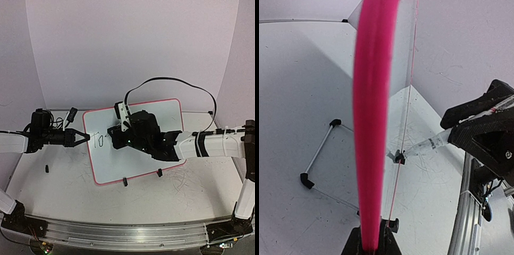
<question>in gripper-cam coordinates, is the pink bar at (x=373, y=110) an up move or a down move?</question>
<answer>Pointing the TCP at the pink bar at (x=373, y=110) means moving it in the image up.</answer>
